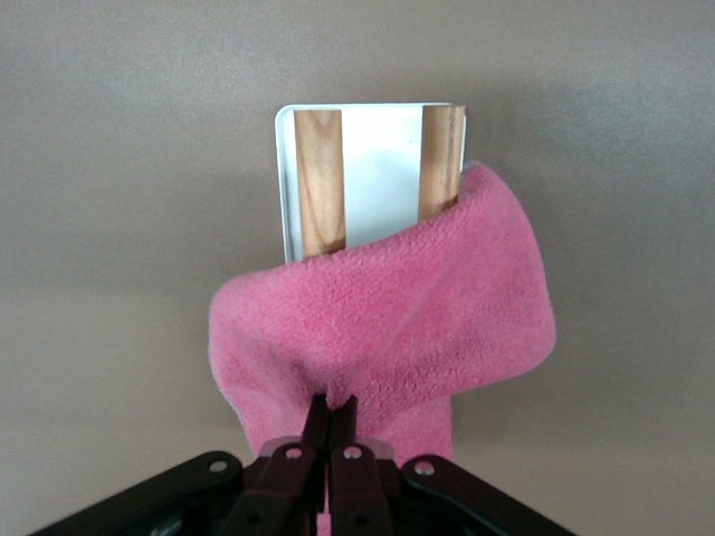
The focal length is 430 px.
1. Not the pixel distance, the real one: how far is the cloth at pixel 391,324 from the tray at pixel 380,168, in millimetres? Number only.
121
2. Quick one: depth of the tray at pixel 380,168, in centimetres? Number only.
25
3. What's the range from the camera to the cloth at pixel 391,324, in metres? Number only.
0.15
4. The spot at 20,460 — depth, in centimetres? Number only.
35
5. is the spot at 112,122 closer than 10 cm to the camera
no
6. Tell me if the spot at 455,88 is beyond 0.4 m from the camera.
no
